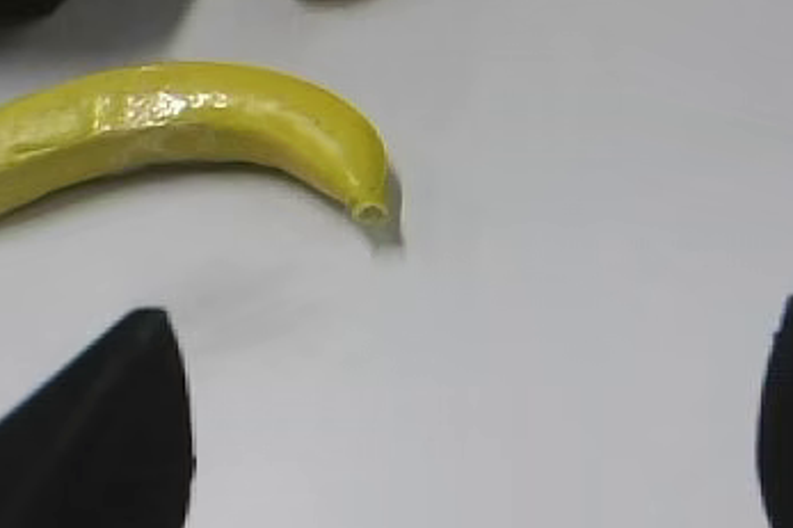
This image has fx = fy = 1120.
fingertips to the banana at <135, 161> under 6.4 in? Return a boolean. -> false
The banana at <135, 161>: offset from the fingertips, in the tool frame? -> left 4.8 in, then down 3.9 in, then forward 11.1 in
